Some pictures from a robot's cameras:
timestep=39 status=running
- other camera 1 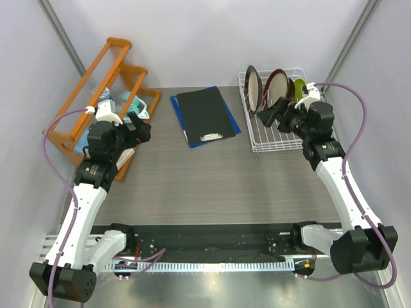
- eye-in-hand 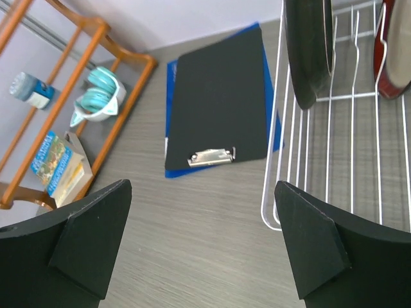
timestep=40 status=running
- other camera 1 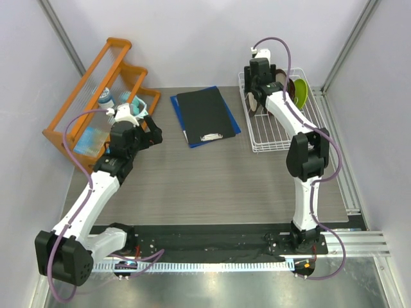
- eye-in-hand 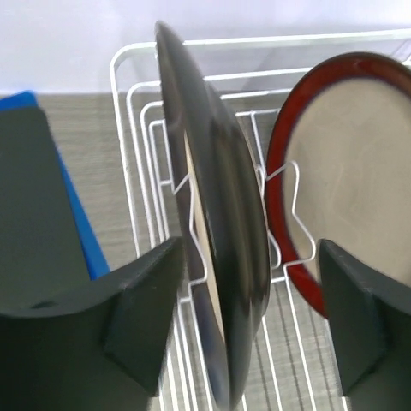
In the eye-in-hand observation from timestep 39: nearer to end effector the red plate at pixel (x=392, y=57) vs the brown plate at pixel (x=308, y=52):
brown plate
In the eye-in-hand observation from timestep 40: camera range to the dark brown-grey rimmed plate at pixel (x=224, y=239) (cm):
11.8
